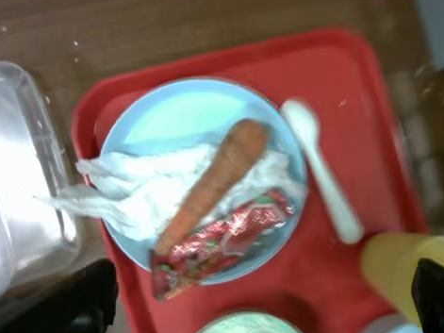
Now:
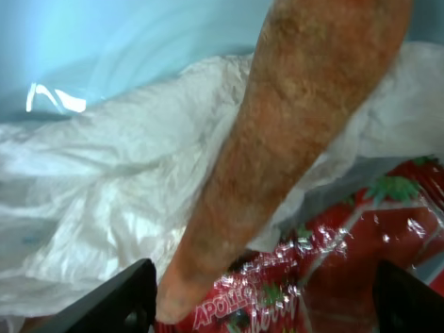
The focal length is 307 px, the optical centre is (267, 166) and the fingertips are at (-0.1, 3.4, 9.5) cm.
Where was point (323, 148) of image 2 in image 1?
[239, 179]
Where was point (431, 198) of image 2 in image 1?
[276, 203]
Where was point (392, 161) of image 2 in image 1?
[263, 188]
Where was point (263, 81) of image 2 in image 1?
[221, 153]
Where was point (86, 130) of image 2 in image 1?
[152, 161]
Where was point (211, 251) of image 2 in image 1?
[192, 211]
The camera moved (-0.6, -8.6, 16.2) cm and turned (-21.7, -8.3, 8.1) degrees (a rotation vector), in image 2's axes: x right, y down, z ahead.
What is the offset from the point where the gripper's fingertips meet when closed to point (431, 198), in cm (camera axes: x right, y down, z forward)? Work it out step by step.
Same point in image 1: (276, 203)
Lens distortion: small
Without the rotation = (276, 203) rotated by (21.7, 8.3, -8.1) degrees = (319, 80)
Parallax in y = 80 − 198 = -118 px
Pixels from centre = 80 − 166 = -86 px
Depth = (focal length × move down − pixels from centre × move ahead) ÷ parallax = (307 × (-8.6) − (-86) × 16.2) ÷ (-118) = (-2640.2 − (-1393.2)) ÷ (-118) = -1247 ÷ (-118) = 10.6 cm
Right of the camera = (x − centre x) × depth ÷ focal length = (431 − 267) × 10.6 ÷ 307 = 5.7 cm
Down from the camera = (y − centre y) × depth ÷ focal length = (198 − 166) × 10.6 ÷ 307 = 1.1 cm
From the fingertips = (right, down, depth) − fingertips = (5.7, 1.1, 10.6) − (-0.1, 3.4, 9.5) = (5.8, -2.3, 1.1) cm
Would closing now pinch that exact spot? no
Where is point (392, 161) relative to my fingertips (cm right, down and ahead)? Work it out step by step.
Same point in image 1: (263, 188)
Lens distortion: small
Without the rotation = (263, 188) rotated by (21.7, 8.3, -8.1) degrees = (304, 65)
Parallax in y = 65 − 161 = -96 px
Pixels from centre = 65 − 166 = -101 px
Depth = (focal length × move down − pixels from centre × move ahead) ÷ parallax = (307 × (-8.6) − (-101) × 16.2) ÷ (-96) = (-2640.2 − (-1636.2)) ÷ (-96) = -1004 ÷ (-96) = 10.5 cm
Right of the camera = (x − centre x) × depth ÷ focal length = (392 − 267) × 10.5 ÷ 307 = 4.3 cm
Down from the camera = (y − centre y) × depth ÷ focal length = (161 − 166) × 10.5 ÷ 307 = -0.2 cm
From the fingertips = (right, down, depth) − fingertips = (4.3, -0.2, 10.5) − (-0.1, 3.4, 9.5) = (4.4, -3.6, 1.0) cm
Would closing now pinch that exact spot? no
